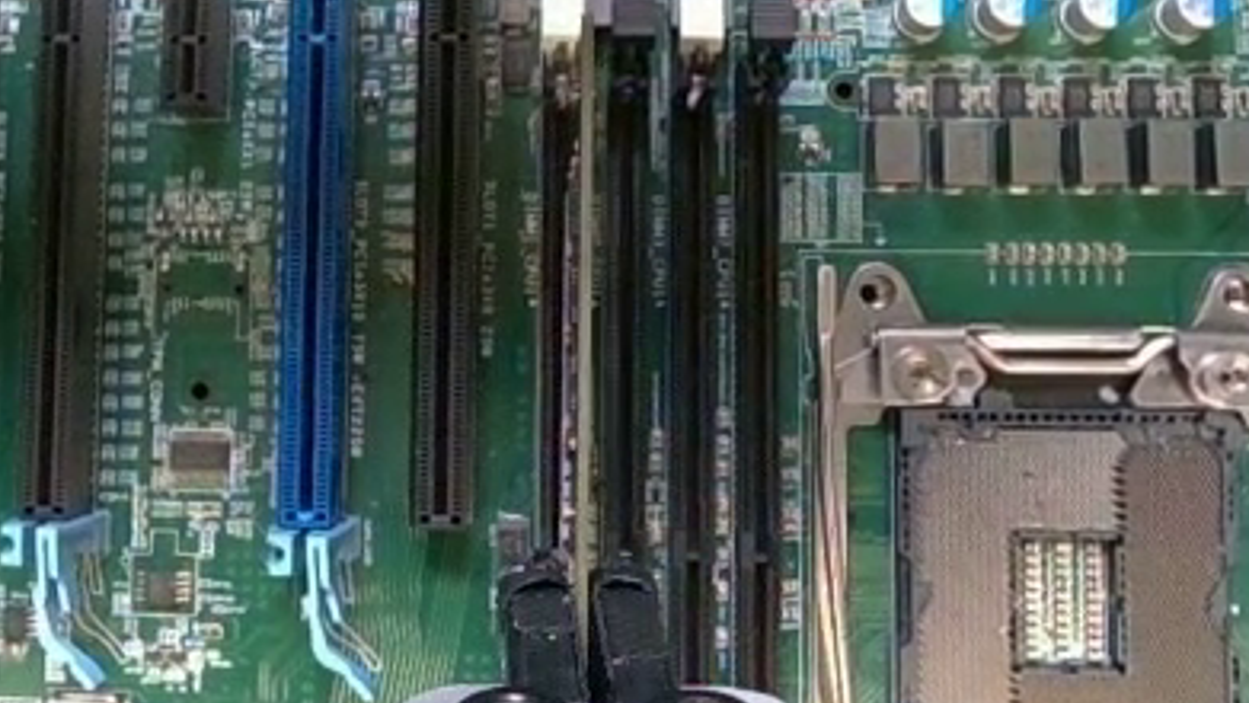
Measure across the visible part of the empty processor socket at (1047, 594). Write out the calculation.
True size: about 4.8 cm
Edge pixels: (909, 597), (1225, 592)
Size in the image = sqrt((1225 - 909)^2 + (597 - 592)^2) = 316 px
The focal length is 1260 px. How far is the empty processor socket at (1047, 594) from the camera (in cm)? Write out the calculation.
Distance from the camera = focal length * true size / size in the image = 1260 * 4.8 / 316 = 19.1 cm
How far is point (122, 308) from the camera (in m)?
0.20
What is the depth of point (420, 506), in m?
0.19
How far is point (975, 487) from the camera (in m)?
0.19
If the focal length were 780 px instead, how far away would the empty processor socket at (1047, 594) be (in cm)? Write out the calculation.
Distance from the camera = focal length * true size / size in the image = 780 * 4.8 / 316 = 11.8 cm
